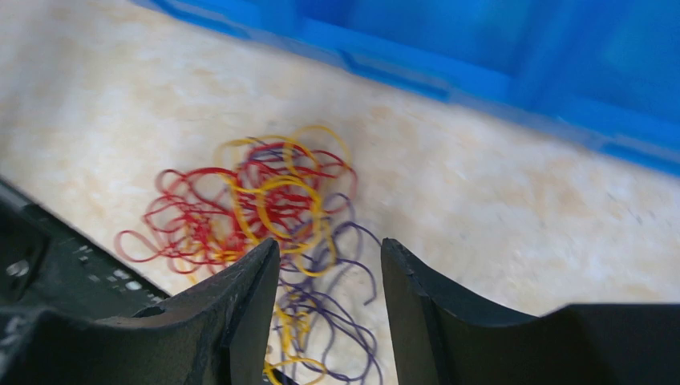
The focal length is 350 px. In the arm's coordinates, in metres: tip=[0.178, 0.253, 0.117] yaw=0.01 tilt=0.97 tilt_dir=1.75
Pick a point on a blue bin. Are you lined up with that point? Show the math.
Blue bin: at (572, 60)
Going straight down, the gripper lands at: (369, 235)
Gap right in the picture ~ 0.104 m
Gap up in the picture ~ 0.079 m
Picture right, in the arm's axes = (cos(yaw), sin(yaw)) = (cos(0.01), sin(0.01)) = (1.000, 0.010)
Picture up, in the arm's axes = (-sin(yaw), cos(yaw)) = (-0.010, 1.000)
Move = gap right * picture right + gap up * picture up = 0.104 * (1.000, 0.010) + 0.079 * (-0.010, 1.000) = (0.103, 0.080) m
Goal = tip + move = (0.178, 0.253) + (0.103, 0.080) = (0.281, 0.333) m
Length of the move = sqrt(0.103**2 + 0.080**2) = 0.130 m
Lined up (within 0.02 m)? 0.130 >= 0.02, so no
